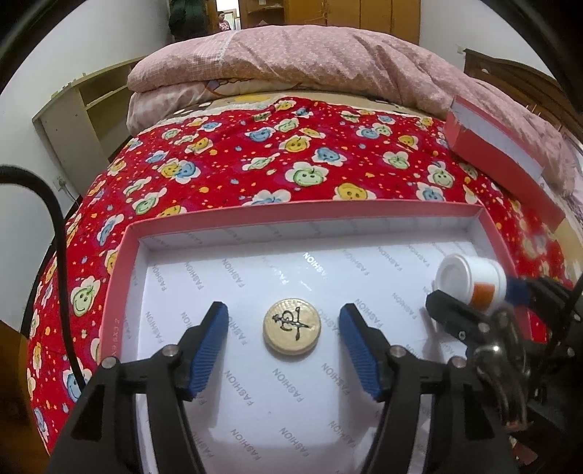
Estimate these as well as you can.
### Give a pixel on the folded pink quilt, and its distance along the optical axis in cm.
310,62, 40cm

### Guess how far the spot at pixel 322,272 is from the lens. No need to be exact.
The distance between the lens and the spot at pixel 322,272 is 14cm.

